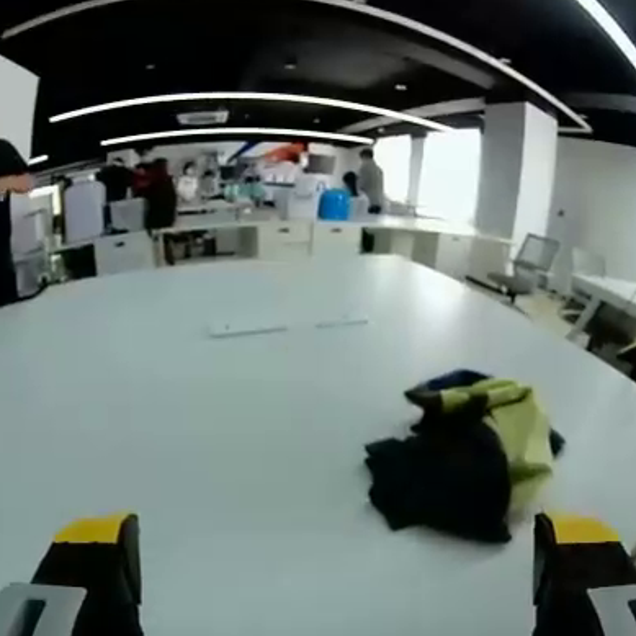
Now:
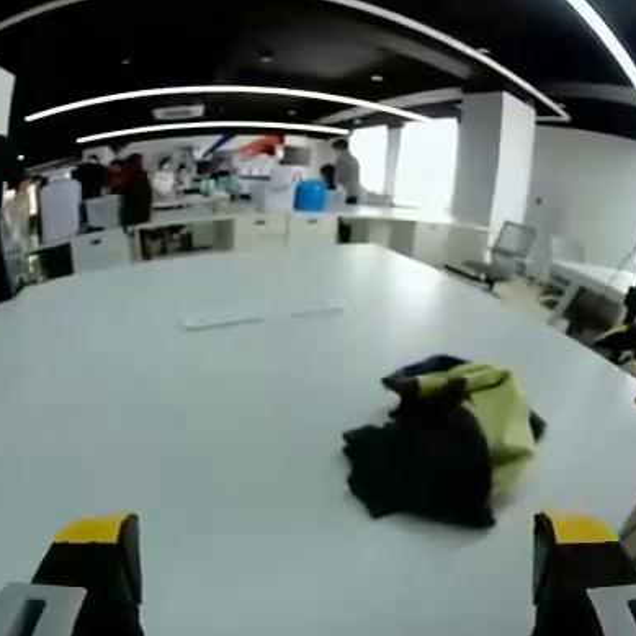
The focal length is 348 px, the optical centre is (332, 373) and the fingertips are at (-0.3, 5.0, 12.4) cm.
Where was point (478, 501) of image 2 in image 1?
[496, 516]
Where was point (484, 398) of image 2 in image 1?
[506, 414]
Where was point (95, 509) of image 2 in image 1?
[97, 509]
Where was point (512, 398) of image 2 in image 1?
[533, 414]
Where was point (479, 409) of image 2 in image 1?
[501, 425]
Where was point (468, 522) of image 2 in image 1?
[486, 537]
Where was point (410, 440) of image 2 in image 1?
[432, 454]
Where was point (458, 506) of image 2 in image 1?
[477, 521]
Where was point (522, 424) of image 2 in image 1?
[542, 441]
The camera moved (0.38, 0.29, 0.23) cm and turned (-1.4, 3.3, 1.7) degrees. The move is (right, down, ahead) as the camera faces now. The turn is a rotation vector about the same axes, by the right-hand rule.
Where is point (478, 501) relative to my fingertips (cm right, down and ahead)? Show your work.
In image 1: (496, 516)
Lens distortion: too large to triangulate
Estimated depth ≈ 26.1 cm
Right of the camera ≈ 12.3 cm
Down from the camera ≈ 10.8 cm
From the fingertips = (right, down, depth) - fingertips = (12.3, 10.8, 26.1) - (-0.3, 5.0, 12.4) = (12.6, 5.8, 13.7) cm
If I closed now, would that point be between the fingertips? no
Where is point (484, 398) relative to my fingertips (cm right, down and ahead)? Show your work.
In image 1: (506, 414)
Lens distortion: too large to triangulate
Estimated depth ≈ 31.5 cm
Right of the camera ≈ 14.9 cm
Down from the camera ≈ 2.4 cm
From the fingertips = (right, down, depth) - fingertips = (14.9, 2.4, 31.5) - (-0.3, 5.0, 12.4) = (15.2, -2.6, 19.1) cm
If I closed now, would that point be between the fingertips? no
